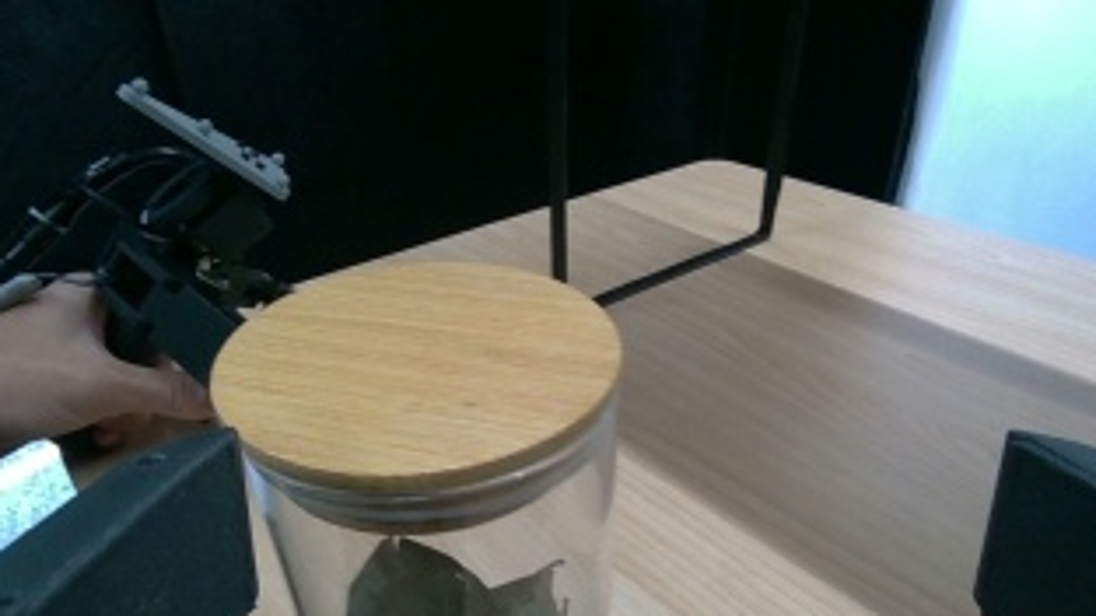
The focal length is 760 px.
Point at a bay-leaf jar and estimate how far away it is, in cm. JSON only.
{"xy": [414, 386], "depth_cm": 12.1}
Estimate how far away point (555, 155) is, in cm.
41.1
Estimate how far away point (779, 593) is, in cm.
28.0
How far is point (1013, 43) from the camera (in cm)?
156.4
